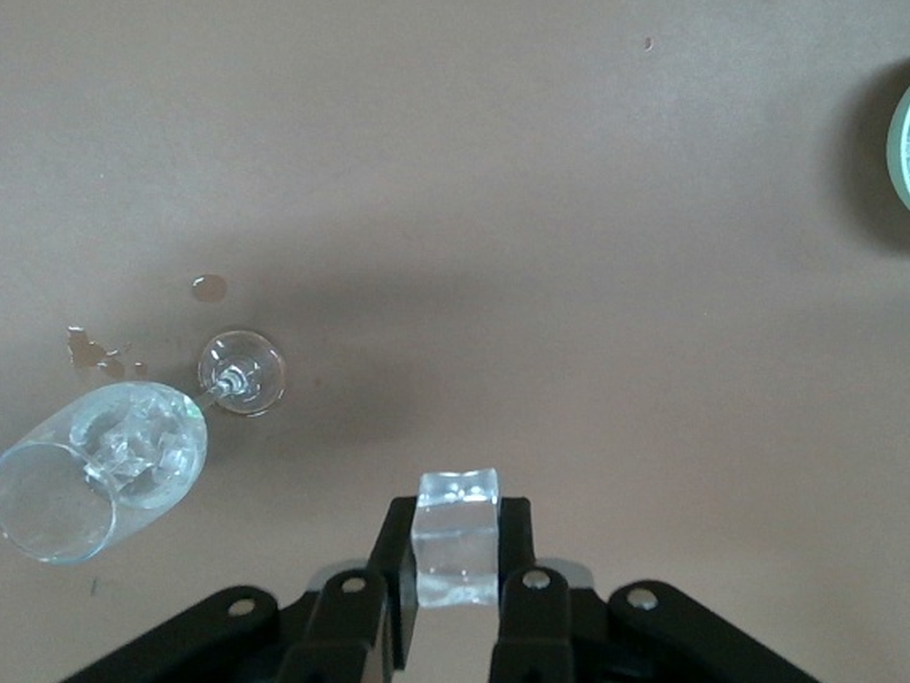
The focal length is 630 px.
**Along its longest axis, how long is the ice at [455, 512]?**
About 3.2 centimeters.

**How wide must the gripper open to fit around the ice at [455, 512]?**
About 1.9 centimeters.

